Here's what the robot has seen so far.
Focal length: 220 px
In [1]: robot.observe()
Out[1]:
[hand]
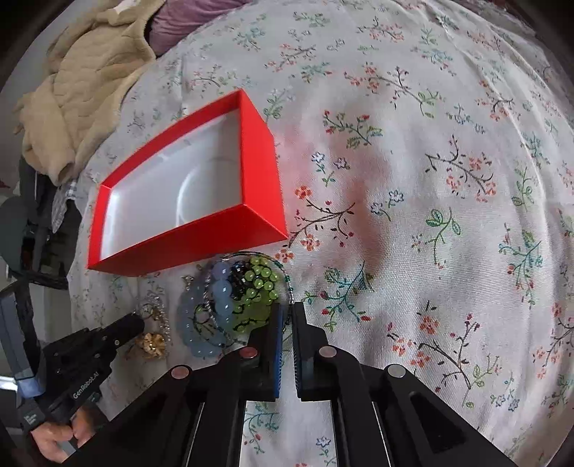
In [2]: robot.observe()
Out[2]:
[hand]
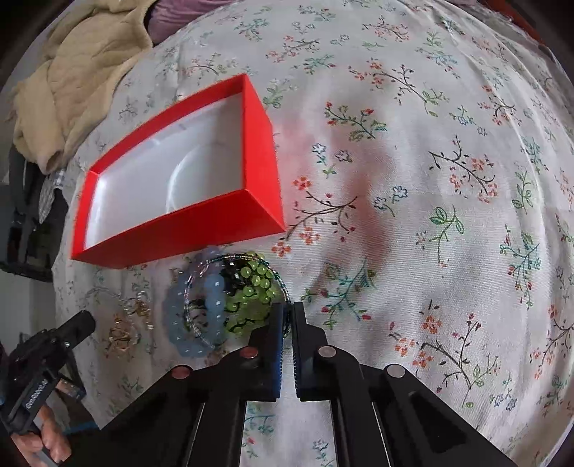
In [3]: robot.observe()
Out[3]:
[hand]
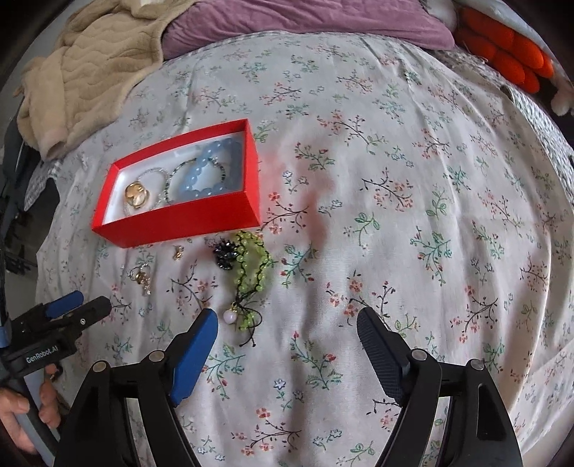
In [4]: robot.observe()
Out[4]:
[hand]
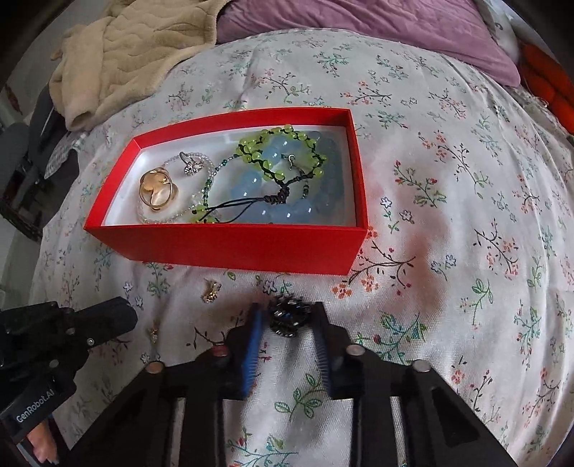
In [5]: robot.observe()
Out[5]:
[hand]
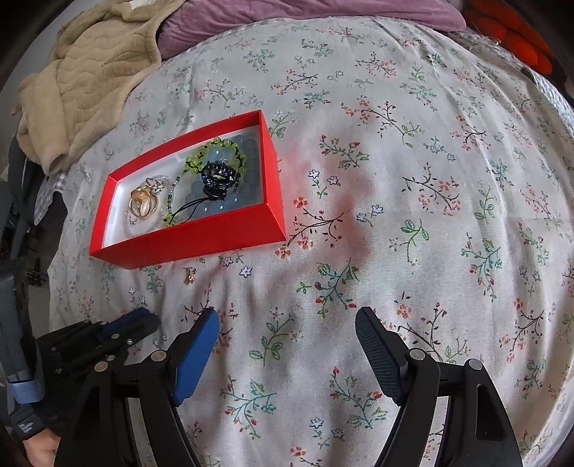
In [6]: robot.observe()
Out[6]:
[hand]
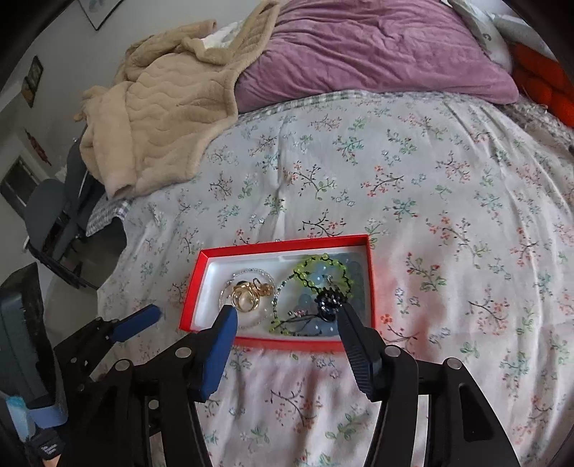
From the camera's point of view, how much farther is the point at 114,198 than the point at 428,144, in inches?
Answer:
10.9 inches
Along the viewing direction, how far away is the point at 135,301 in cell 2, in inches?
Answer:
6.3 inches
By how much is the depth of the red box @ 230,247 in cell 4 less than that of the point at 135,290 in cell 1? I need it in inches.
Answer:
3.0 inches
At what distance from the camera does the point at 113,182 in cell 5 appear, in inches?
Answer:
6.9 inches
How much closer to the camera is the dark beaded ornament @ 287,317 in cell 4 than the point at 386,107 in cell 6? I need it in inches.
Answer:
7.5 inches
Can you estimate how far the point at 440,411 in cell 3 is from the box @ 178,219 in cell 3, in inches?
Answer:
11.6 inches
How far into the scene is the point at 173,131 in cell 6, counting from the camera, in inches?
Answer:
19.1 inches
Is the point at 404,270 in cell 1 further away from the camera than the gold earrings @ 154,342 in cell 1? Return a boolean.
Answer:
false
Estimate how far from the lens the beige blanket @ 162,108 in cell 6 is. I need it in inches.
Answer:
20.2 inches
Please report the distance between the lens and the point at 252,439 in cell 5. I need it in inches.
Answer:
5.0 inches
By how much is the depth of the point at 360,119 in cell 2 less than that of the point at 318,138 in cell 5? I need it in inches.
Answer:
2.4 inches
